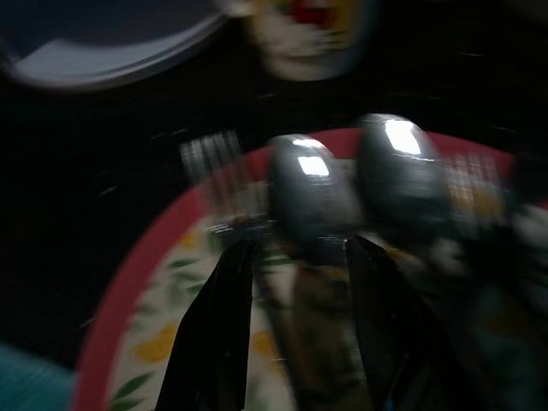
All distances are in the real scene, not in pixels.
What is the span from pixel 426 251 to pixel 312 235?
4.6 cm

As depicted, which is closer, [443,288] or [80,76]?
[443,288]

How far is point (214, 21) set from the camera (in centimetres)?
26.4

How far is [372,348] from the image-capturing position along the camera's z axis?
8.0 cm

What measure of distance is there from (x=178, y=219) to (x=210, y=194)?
0.064 feet

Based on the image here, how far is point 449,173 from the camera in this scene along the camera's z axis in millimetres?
149

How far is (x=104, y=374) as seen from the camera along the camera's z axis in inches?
5.14

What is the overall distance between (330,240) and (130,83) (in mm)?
223

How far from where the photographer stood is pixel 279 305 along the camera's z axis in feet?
0.46

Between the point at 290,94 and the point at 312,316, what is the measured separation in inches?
5.98

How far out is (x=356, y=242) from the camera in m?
0.10

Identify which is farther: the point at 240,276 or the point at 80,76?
the point at 80,76

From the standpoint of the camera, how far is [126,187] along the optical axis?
20.9 centimetres

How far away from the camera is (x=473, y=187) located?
15.0cm

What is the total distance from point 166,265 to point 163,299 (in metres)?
0.01

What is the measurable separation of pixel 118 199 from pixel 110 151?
48 millimetres

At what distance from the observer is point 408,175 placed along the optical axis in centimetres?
14.8

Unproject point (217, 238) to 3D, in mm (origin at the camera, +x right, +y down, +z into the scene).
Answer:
(-28, 18, 158)

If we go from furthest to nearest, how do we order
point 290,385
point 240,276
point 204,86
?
1. point 204,86
2. point 290,385
3. point 240,276

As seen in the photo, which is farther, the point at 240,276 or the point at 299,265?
the point at 299,265

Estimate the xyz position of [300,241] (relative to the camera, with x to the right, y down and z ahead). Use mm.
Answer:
(9, 18, 147)

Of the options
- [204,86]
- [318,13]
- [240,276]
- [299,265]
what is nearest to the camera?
[240,276]

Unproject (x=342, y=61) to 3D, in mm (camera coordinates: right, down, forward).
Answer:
(42, -89, 227)
